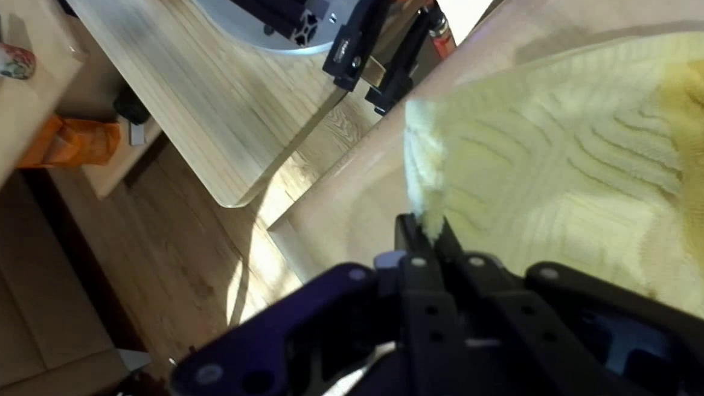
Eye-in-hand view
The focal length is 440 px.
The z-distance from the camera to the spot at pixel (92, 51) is 97.8 centimeters.
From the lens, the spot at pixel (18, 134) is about 100.3 centimeters away.
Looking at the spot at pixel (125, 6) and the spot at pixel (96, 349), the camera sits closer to the spot at pixel (125, 6).
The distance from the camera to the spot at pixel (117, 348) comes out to 143.8 centimeters.
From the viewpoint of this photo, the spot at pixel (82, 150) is 117.1 centimeters away.
